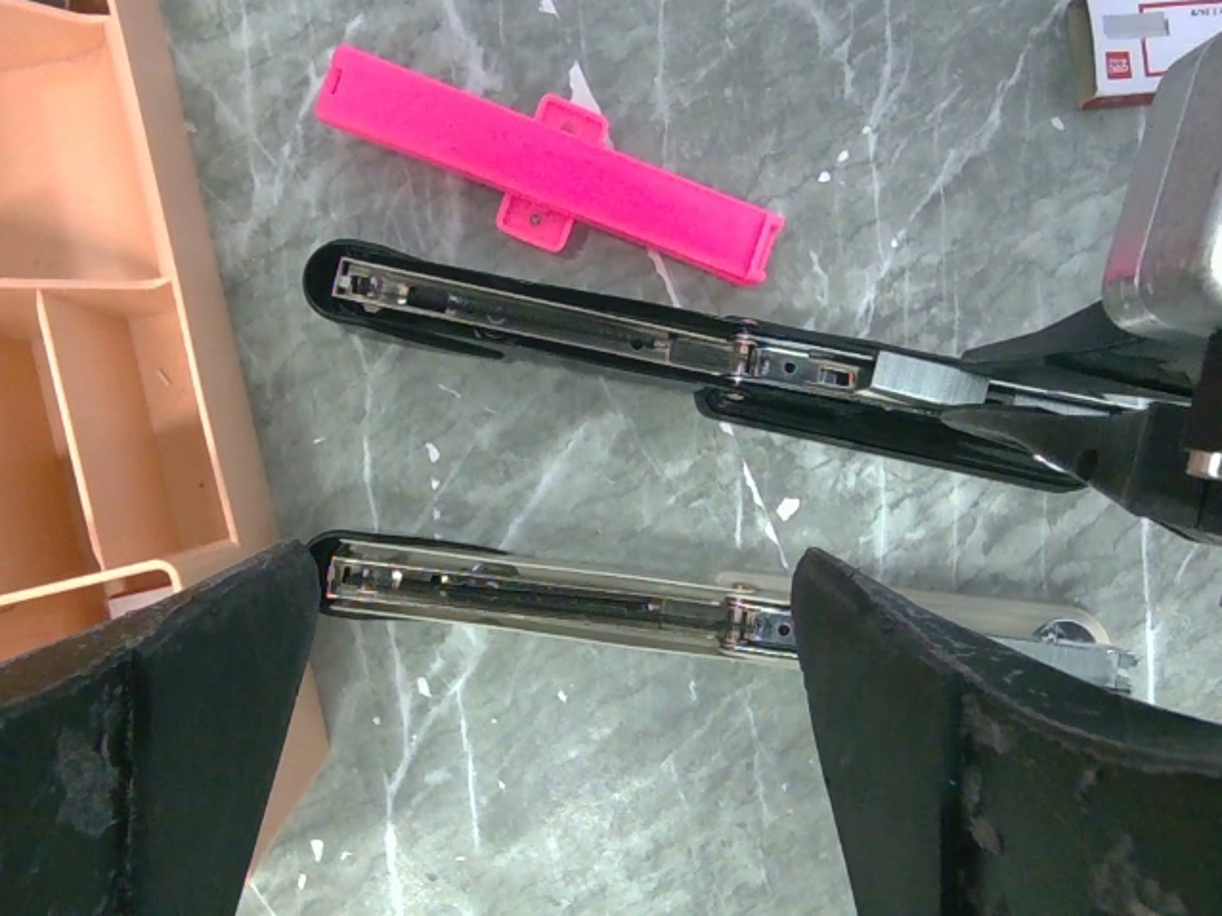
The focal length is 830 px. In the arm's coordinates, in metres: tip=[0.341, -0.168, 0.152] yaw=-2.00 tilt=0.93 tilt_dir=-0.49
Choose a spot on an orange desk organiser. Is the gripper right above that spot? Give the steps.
Orange desk organiser: at (4, 331)
Spot straight below the gripper: (535, 526)
Offset right in the image ≈ -0.162 m
Offset up in the image ≈ 0.059 m
Image right, in the arm's axes = (cos(yaw), sin(yaw)) = (cos(-2.00), sin(-2.00)) = (-0.416, -0.909)
Image up, in the arm's axes = (-sin(yaw), cos(yaw)) = (0.909, -0.416)
Move = offset right * image right + offset up * image up = -0.162 * (-0.416, -0.909) + 0.059 * (0.909, -0.416) = (0.121, 0.123) m
Goal = tip + move = (0.341, -0.168) + (0.121, 0.123) = (0.462, -0.045) m
Length of the move = sqrt(0.121^2 + 0.123^2) = 0.173 m
Lined up (within 0.02 m)? 0.173 >= 0.02, so no
